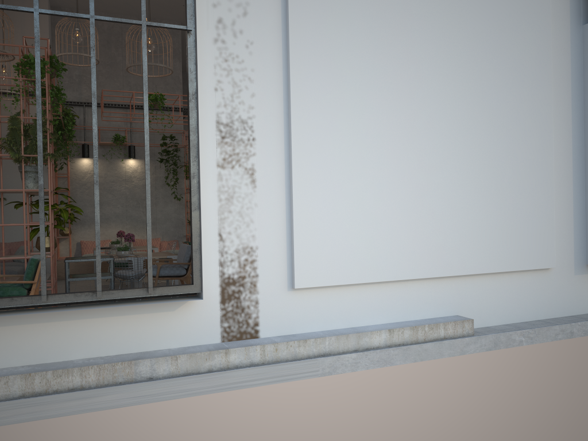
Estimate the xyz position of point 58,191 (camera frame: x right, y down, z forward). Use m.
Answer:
(-6.37, -0.78, 13.78)

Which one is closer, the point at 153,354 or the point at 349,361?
the point at 153,354

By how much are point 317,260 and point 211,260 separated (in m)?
1.19

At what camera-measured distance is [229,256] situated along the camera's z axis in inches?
212

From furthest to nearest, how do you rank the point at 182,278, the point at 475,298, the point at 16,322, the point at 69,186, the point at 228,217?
the point at 69,186, the point at 182,278, the point at 475,298, the point at 228,217, the point at 16,322

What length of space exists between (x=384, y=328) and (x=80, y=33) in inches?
490

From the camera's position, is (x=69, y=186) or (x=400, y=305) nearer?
(x=400, y=305)

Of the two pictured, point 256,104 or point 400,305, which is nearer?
point 256,104

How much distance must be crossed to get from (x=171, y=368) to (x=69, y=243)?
9.43 metres

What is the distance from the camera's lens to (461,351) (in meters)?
6.11

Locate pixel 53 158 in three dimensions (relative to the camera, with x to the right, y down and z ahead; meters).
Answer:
(-3.24, -0.84, 6.86)

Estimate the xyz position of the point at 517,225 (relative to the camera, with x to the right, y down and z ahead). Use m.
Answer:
(2.99, 0.07, 6.80)

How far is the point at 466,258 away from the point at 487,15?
3.16 meters

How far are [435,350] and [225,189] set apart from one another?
3.07m

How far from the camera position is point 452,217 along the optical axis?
6399 mm

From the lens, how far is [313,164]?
18.6 ft

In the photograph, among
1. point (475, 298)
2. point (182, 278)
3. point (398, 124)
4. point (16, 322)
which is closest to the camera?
point (16, 322)

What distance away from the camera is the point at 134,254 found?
388 inches

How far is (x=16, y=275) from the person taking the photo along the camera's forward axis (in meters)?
6.00

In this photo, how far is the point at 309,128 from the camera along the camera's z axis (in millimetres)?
5661

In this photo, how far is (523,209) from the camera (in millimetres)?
6845

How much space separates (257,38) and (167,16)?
1043 cm

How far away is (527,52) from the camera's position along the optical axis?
6.86 m
